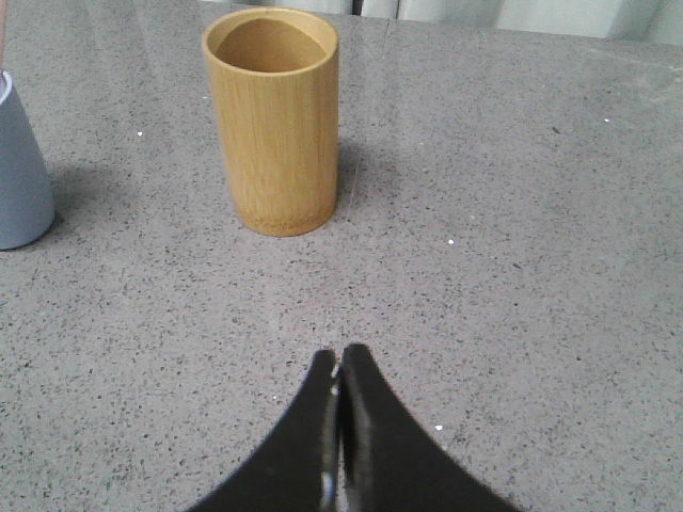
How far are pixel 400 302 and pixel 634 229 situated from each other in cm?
19.3

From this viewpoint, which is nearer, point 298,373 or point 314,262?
point 298,373

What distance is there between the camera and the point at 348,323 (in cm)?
33.1

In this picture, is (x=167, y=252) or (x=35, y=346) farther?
(x=167, y=252)

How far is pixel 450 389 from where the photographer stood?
11.91 inches

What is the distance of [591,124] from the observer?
486 millimetres

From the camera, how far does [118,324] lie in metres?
0.325

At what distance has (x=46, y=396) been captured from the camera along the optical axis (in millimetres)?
293

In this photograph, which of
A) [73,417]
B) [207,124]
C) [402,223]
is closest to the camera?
[73,417]

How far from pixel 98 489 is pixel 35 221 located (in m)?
0.189

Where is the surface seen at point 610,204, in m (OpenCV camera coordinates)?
(0.213, -0.031, 0.413)

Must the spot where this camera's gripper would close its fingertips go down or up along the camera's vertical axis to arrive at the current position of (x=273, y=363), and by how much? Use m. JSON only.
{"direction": "down", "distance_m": 0.039}

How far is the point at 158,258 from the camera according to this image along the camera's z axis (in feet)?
1.185

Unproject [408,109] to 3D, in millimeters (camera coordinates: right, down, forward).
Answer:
(66, -126, 495)

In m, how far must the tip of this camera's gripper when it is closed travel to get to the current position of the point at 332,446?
0.037

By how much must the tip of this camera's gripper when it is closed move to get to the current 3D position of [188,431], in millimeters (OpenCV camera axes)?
(-83, 68, 165)

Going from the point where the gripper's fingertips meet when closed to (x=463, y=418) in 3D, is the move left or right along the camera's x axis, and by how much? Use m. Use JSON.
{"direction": "right", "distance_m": 0.066}

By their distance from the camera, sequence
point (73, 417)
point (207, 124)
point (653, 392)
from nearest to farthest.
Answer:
1. point (73, 417)
2. point (653, 392)
3. point (207, 124)

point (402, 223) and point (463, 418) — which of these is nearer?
point (463, 418)

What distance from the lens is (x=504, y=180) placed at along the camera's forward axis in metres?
0.429

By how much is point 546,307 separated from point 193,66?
40.5 centimetres

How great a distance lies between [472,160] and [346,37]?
0.771 ft

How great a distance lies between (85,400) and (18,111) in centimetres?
18.0

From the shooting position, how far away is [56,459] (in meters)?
0.270

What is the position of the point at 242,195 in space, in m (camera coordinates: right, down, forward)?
(-0.064, -0.032, 0.354)

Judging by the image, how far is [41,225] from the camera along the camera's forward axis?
365 millimetres

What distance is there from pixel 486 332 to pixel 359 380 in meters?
0.251
